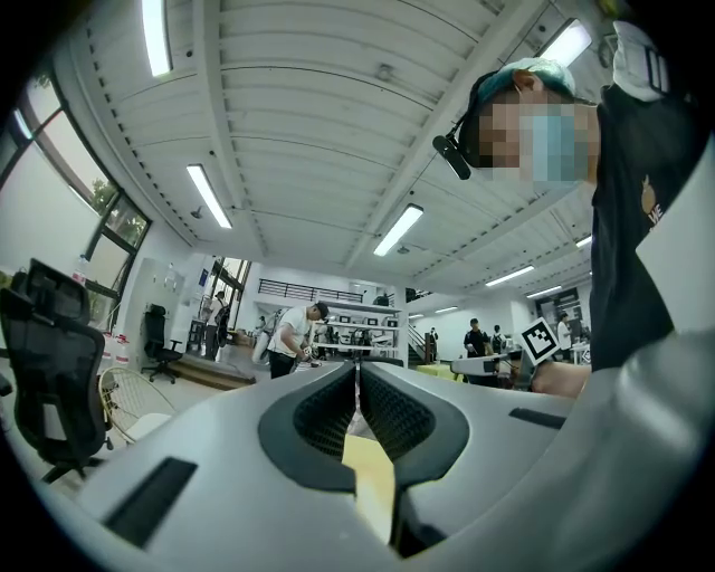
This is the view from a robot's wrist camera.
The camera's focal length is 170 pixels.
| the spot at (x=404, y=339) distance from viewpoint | 4061 mm |
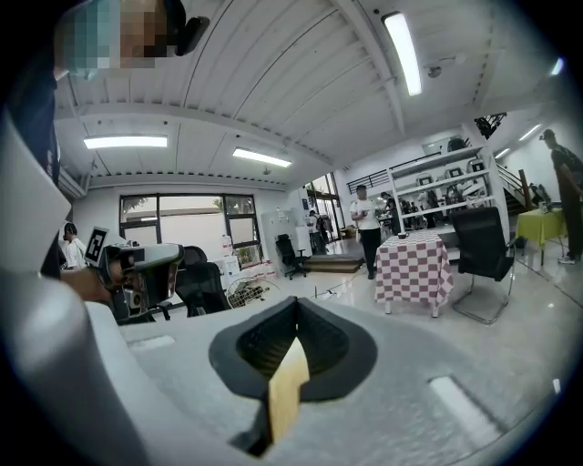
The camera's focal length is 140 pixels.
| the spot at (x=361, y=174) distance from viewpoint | 7250 mm |
